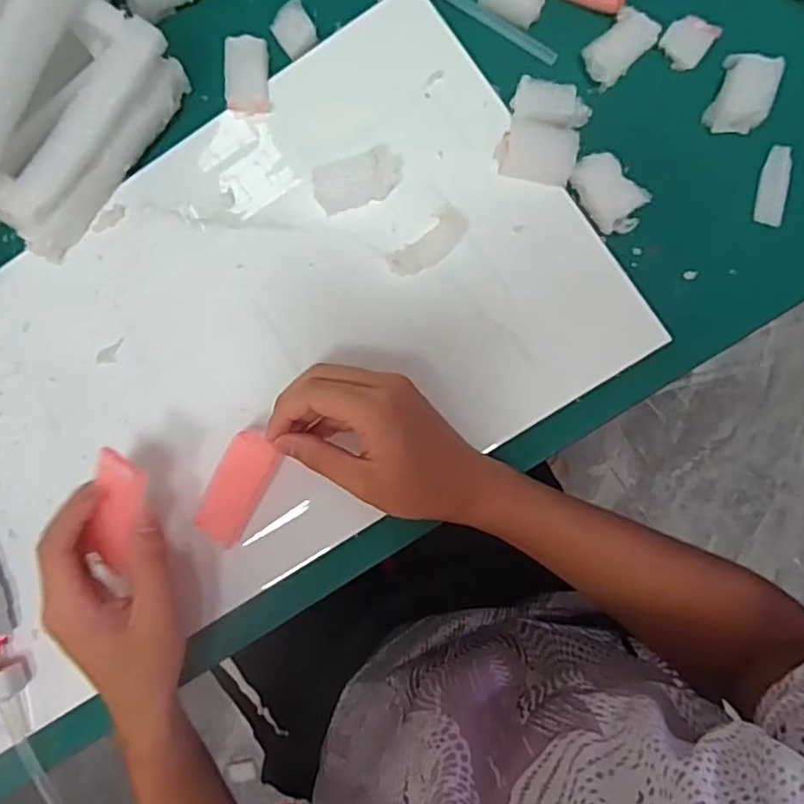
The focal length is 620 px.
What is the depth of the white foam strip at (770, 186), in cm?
38.8
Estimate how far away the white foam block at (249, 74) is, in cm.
43.7
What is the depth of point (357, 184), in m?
0.409
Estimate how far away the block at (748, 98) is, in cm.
38.6
